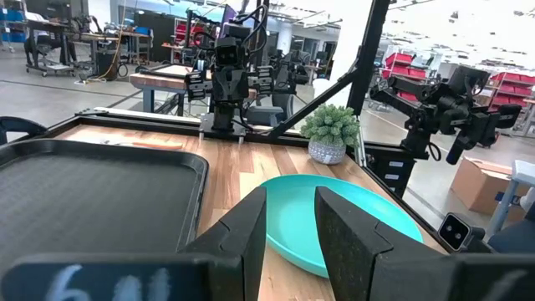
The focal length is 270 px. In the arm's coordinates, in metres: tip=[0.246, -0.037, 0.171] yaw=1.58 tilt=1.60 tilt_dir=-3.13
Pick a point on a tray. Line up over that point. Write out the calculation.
Tray: pixel (97, 197)
Where the gripper would land: below the image
Error right in the image: about -0.250 m
Error up in the image: about 0.264 m
Image right, in the arm's axes = (cos(yaw), sin(yaw)) = (cos(1.58), sin(1.58)) = (-0.009, 1.000)
Image up, in the arm's axes = (-sin(yaw), cos(yaw)) = (-1.000, -0.009)
Move = error right * image right + error up * image up = -0.250 * (-0.009, 1.000) + 0.264 * (-1.000, -0.009) = (-0.262, -0.252) m
Goal = tip + move = (0.246, -0.037) + (-0.262, -0.252) = (-0.016, -0.289) m
Length of the move = sqrt((-0.262)^2 + (-0.252)^2) = 0.364 m
Lined up before moving (within 0.02 m)? 0.364 >= 0.02, so no
